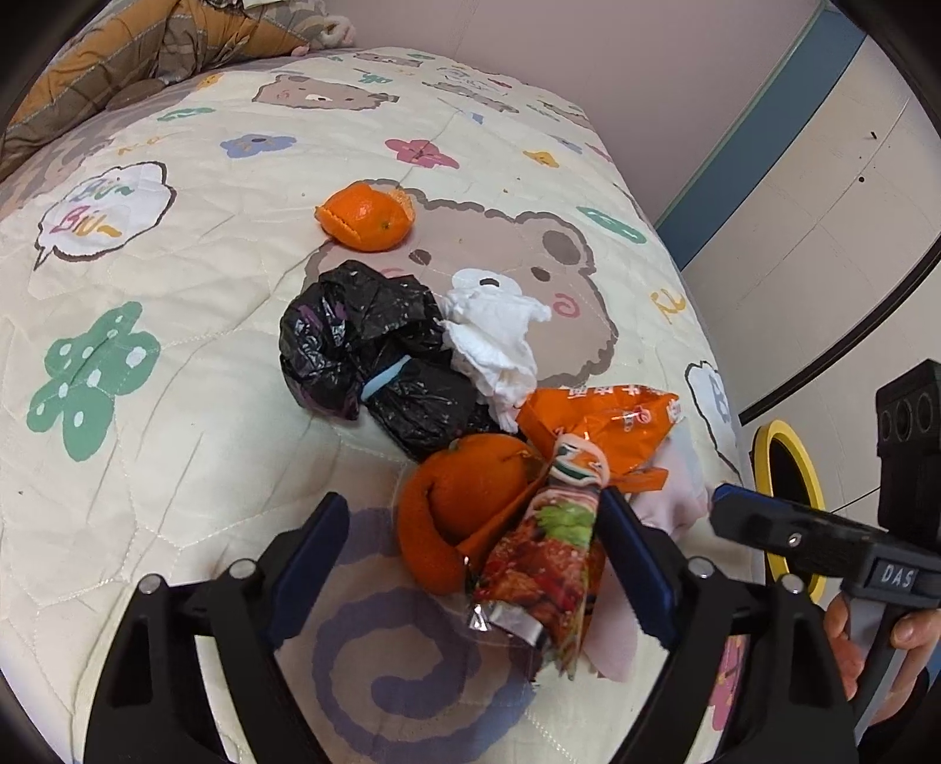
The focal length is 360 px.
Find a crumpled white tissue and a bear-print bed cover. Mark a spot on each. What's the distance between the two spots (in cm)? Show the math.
Crumpled white tissue: at (500, 334), depth ≈ 13.5 cm
Bear-print bed cover: at (177, 422), depth ≈ 11.3 cm
Gap in the image plane ≈ 13.7 cm
Depth gap = 13.5 − 11.3 = 2.2 cm
Total distance = √(gap in the image plane² + depth gap²) = √(13.7² + 2.2²) = 13.9 cm
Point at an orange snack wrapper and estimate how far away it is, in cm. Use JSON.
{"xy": [606, 429], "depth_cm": 13.4}
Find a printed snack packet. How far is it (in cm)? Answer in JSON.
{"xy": [541, 576], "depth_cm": 7.9}
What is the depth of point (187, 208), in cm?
17.6
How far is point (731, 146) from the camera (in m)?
0.992
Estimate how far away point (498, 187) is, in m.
0.334
